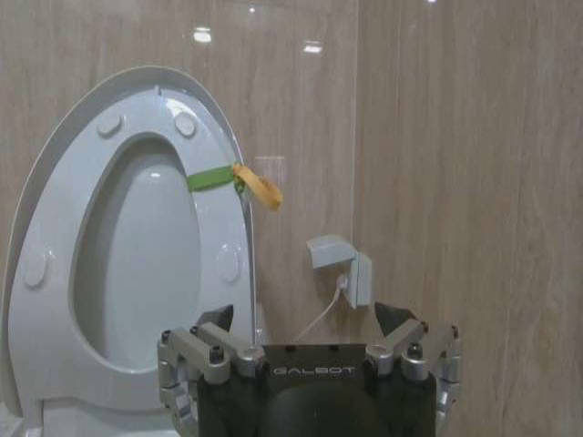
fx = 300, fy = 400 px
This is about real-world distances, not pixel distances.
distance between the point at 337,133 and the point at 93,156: 57.4 centimeters
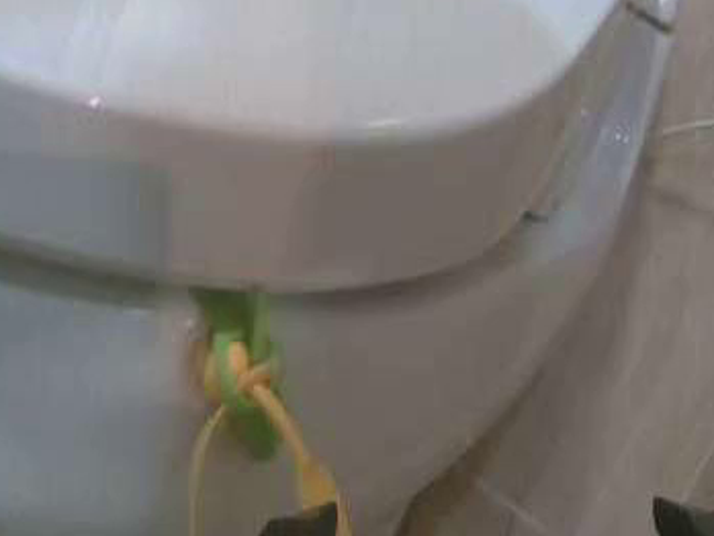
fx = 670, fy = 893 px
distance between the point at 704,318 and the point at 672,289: 4.1 centimeters
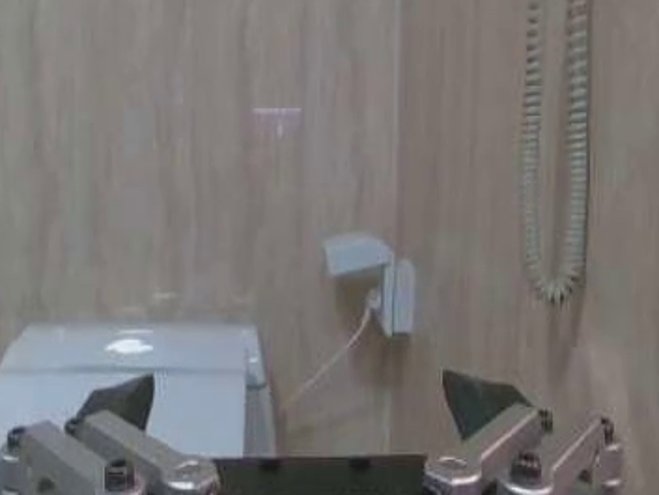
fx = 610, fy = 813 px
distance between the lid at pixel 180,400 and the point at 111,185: 47.0 centimeters
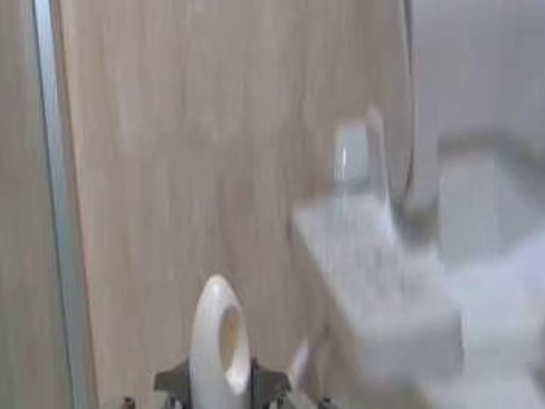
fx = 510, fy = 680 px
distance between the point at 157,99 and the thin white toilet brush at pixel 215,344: 61.7 centimeters
